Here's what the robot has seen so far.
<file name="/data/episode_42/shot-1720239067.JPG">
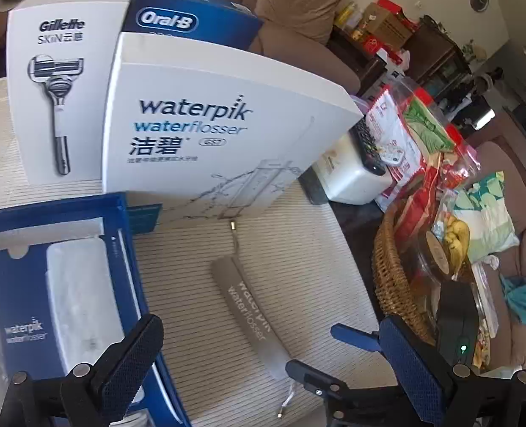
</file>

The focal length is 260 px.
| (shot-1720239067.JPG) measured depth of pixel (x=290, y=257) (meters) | 0.346 |
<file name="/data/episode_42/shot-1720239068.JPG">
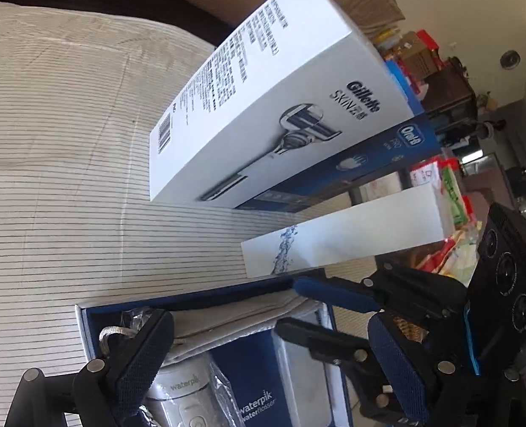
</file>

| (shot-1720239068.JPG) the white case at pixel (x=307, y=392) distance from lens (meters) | 0.174 |
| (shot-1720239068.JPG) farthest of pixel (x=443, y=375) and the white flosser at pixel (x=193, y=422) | white flosser at pixel (x=193, y=422) |
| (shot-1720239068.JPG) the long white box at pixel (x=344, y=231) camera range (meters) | 0.195 |
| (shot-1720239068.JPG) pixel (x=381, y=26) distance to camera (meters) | 1.230 |
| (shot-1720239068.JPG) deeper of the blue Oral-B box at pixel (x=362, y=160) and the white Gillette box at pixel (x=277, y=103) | blue Oral-B box |
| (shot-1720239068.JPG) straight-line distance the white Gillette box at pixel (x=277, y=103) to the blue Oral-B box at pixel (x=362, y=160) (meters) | 0.123 |
